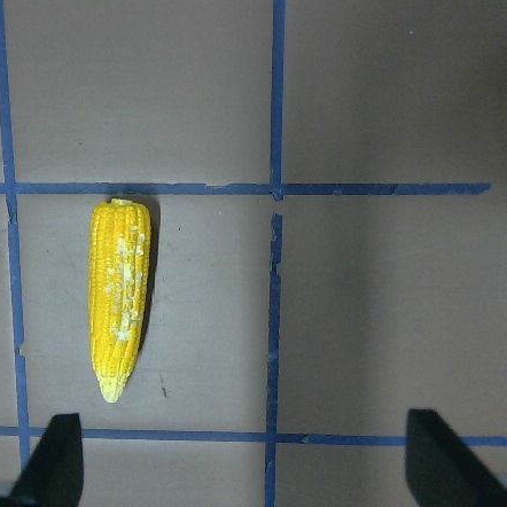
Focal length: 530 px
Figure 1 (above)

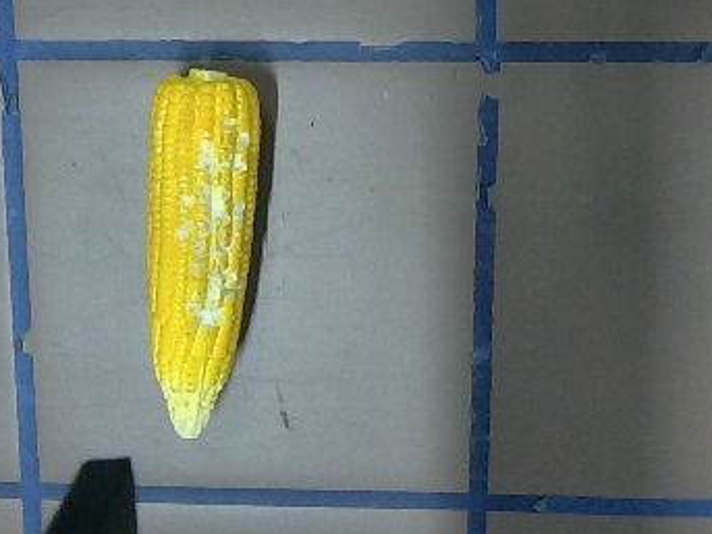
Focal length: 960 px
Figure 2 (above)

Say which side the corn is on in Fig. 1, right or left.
Left

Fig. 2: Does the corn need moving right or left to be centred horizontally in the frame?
Right

